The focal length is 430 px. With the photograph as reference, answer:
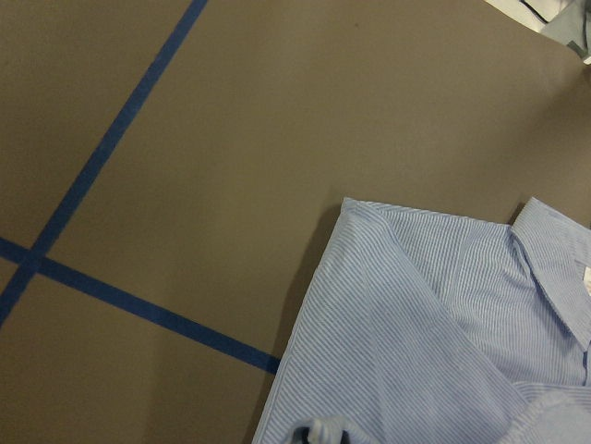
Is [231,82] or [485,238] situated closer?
[231,82]

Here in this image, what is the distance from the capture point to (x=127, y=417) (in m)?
0.241

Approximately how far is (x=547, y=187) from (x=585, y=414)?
19.3 centimetres

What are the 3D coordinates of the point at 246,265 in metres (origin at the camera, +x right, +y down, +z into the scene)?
(-0.033, 0.027, 0.287)

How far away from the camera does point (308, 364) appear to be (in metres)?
0.281

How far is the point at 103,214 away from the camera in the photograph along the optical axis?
10.56 inches

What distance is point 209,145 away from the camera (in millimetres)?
303

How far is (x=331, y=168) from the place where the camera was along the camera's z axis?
1.079 ft

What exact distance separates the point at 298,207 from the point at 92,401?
17.5 cm

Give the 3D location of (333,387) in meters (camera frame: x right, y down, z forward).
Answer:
(0.025, 0.107, 0.282)

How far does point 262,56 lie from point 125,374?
24.6cm

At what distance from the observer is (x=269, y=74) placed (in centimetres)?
33.5

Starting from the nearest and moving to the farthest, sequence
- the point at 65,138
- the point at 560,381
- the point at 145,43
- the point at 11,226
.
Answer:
the point at 11,226, the point at 65,138, the point at 145,43, the point at 560,381

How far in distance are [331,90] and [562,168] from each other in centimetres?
23.9

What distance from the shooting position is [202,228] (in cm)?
28.5

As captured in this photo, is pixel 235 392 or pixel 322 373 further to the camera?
pixel 322 373

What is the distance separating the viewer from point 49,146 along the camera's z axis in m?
0.270

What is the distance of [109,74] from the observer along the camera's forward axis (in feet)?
0.967

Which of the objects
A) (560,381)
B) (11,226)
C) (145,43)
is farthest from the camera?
(560,381)

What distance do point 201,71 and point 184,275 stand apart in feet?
0.498

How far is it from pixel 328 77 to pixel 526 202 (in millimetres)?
208

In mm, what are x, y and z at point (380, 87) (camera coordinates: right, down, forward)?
(72, -117, 366)

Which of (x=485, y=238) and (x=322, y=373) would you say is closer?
(x=322, y=373)
